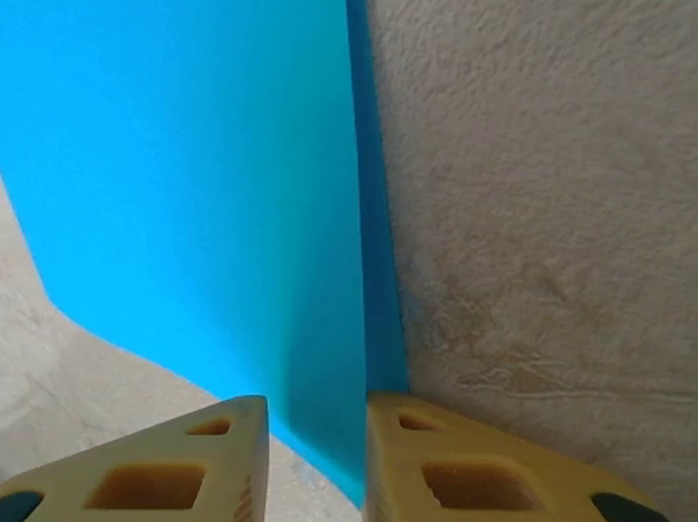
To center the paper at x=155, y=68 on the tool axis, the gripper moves 23 millimetres left and 48 millimetres up.
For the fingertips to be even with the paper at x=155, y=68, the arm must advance 20 millimetres.
